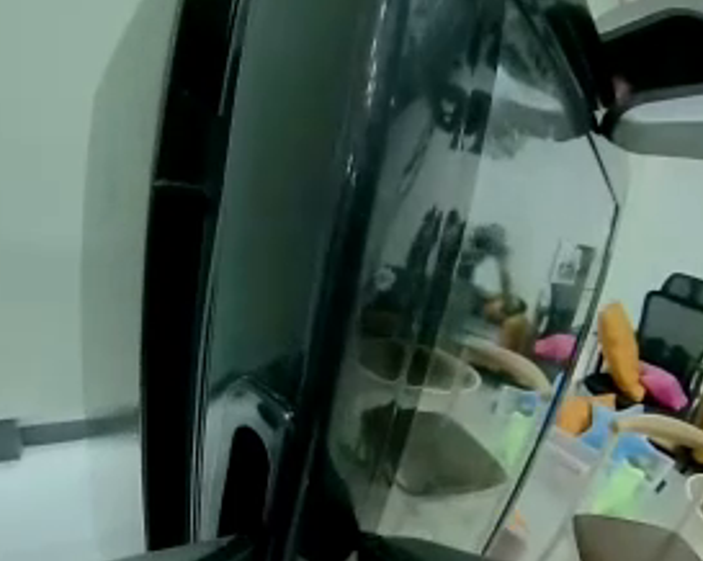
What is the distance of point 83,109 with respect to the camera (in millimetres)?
549

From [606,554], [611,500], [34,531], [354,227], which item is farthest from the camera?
[611,500]

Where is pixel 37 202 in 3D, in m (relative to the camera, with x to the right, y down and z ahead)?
(-0.519, -0.152, 0.538)

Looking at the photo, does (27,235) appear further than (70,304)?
No

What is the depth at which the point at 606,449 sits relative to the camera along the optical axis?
789mm

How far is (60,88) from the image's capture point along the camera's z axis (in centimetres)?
51.5

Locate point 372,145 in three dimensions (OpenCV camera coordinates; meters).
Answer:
(0.004, -0.027, 0.079)

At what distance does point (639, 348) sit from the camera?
2096mm

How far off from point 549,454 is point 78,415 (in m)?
1.663

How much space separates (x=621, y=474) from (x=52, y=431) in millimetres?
2075

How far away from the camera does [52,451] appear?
0.620 meters

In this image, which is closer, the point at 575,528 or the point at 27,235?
the point at 27,235

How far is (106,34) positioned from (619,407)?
7.808 feet

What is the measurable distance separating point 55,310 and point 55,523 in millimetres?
399

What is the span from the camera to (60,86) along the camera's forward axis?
0.513 m

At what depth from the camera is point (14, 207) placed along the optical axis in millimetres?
514

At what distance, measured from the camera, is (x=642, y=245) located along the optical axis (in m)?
2.265

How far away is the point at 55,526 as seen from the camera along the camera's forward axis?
0.483 metres

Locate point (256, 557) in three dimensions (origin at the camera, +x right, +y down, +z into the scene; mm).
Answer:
(-23, 70, 81)

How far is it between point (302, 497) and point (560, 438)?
5.979 ft

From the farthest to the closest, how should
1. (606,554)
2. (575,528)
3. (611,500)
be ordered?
(611,500) → (575,528) → (606,554)

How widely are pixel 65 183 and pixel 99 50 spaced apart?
23.4cm

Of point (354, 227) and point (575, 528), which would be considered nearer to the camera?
point (354, 227)
